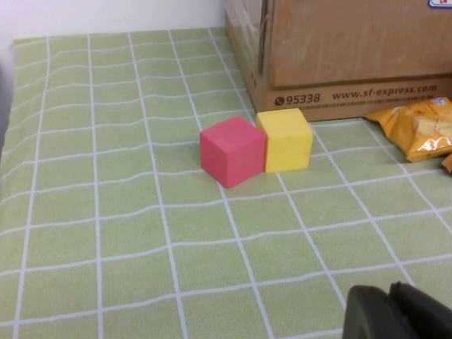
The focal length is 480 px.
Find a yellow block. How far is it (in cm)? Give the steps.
Location: (289, 133)
Opposite edges: (282, 109), (289, 169)
Apparent size = √((289 - 282)² + (169 - 109)²) = 60 px
Actual size ≈ 5.0 cm
Depth = focal length · actual size / apparent size = 480 · 5.0 / 60 = 40.0 cm
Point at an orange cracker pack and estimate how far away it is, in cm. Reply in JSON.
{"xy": [418, 127], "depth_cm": 39.8}
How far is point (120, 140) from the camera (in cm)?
43.9
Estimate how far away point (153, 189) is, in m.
0.385
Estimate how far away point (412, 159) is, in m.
0.399
